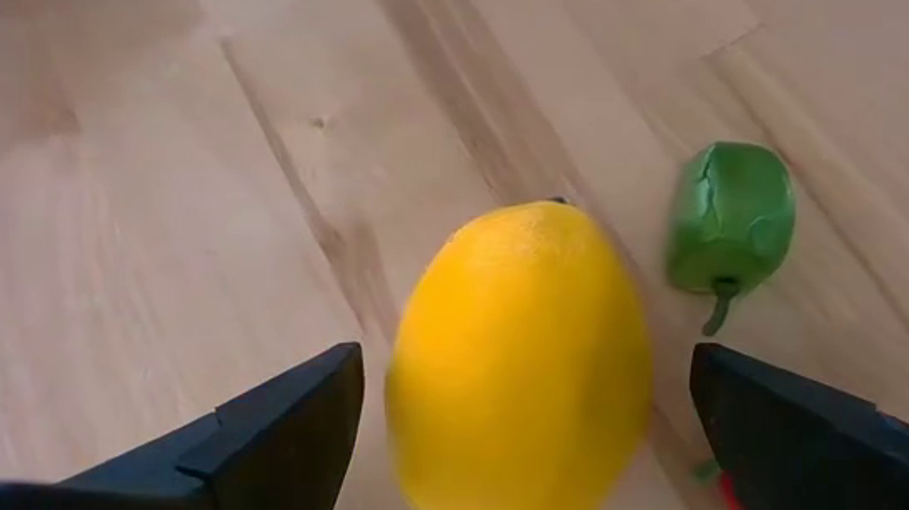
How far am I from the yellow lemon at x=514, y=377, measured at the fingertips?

Approx. 1.0 in

